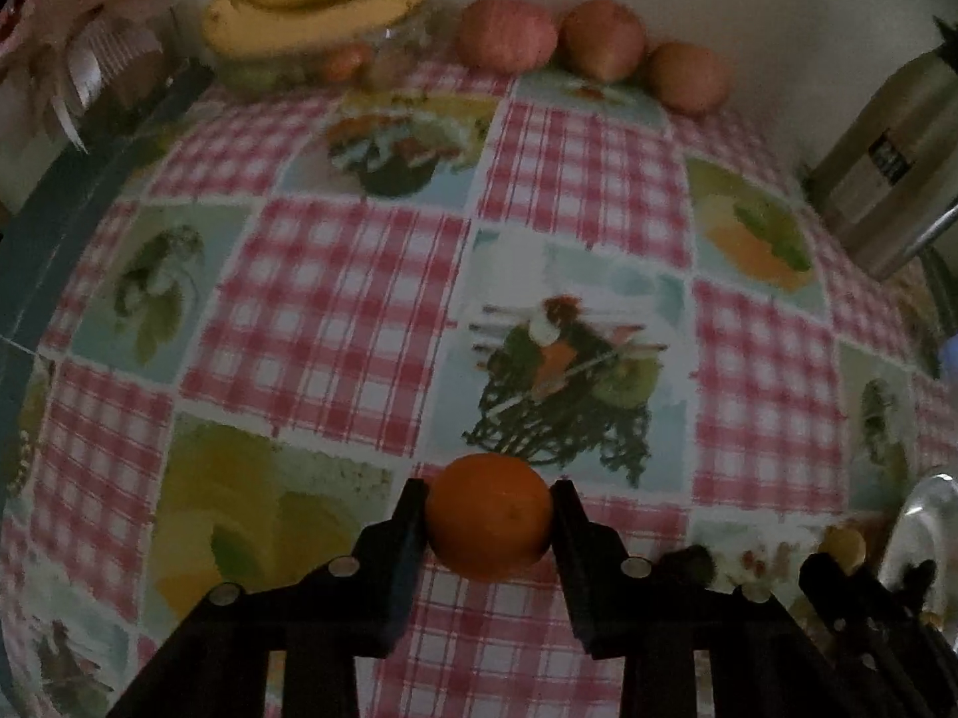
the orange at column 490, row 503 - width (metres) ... 0.032
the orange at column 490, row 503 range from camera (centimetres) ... 9.7
